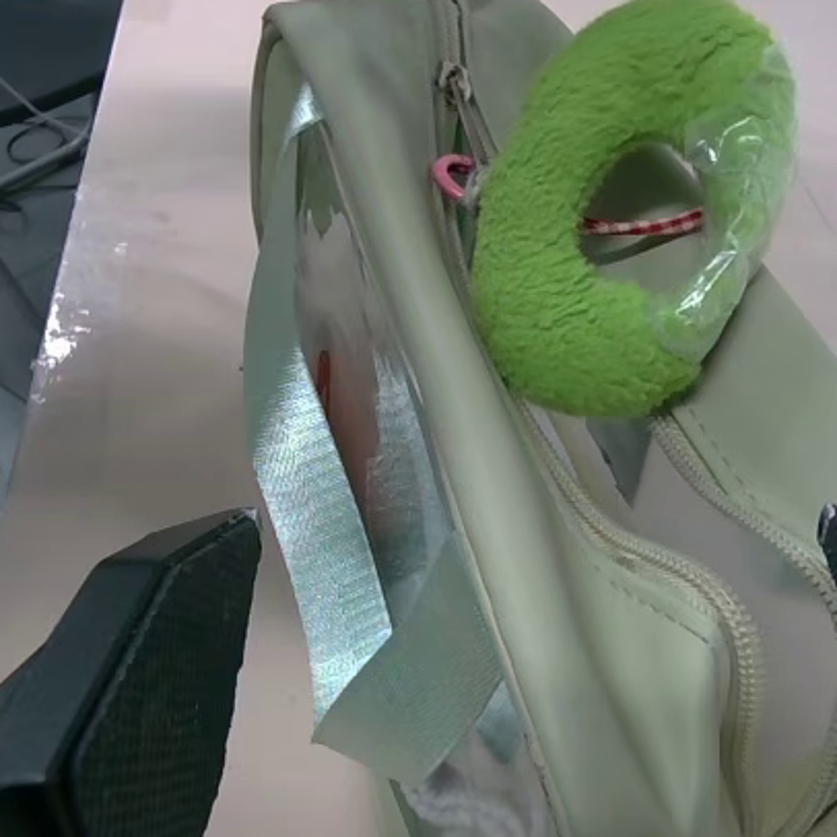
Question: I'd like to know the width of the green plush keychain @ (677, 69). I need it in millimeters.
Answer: 52 millimeters

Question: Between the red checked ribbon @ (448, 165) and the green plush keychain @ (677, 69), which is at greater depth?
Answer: the red checked ribbon

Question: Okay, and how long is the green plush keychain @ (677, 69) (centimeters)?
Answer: 7.9 centimeters

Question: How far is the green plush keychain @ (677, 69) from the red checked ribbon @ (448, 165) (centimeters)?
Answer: 5.1 centimeters

